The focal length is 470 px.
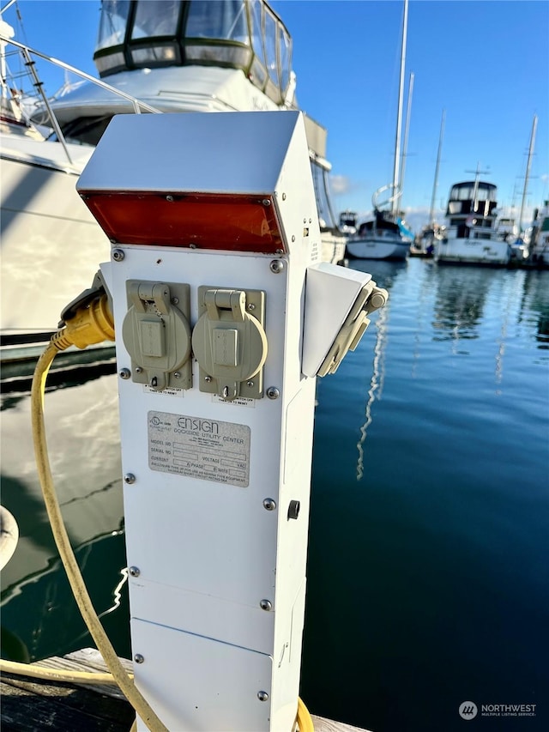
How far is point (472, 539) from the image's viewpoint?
3.11 meters

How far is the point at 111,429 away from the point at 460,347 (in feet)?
20.6

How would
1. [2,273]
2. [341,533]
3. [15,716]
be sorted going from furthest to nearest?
[2,273] → [341,533] → [15,716]

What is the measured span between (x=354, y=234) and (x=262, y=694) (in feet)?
141

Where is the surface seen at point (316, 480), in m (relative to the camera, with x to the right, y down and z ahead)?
(0.34, 0.92, 3.79)

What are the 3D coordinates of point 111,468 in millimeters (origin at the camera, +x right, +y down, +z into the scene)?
(-1376, 859, 3949)

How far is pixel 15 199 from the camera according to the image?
423 cm

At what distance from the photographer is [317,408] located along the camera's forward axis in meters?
5.32

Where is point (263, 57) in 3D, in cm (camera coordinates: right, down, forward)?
(-18, -527, 801)

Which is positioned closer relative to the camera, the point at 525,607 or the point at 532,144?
the point at 525,607

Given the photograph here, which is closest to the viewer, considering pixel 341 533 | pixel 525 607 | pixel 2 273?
pixel 525 607

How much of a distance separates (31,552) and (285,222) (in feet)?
9.60

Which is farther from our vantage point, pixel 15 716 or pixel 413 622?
pixel 413 622

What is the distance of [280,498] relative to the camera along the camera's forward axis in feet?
3.21

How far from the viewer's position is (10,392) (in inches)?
192

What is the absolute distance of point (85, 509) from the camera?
337cm

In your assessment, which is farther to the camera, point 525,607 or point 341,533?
point 341,533

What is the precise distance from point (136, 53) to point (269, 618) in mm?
9158

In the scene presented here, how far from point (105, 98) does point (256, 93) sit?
2.50 meters

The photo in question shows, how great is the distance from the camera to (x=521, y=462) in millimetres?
4156

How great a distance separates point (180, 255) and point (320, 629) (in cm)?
221

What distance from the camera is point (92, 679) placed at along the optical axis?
4.98 feet

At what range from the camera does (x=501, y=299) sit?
614 inches
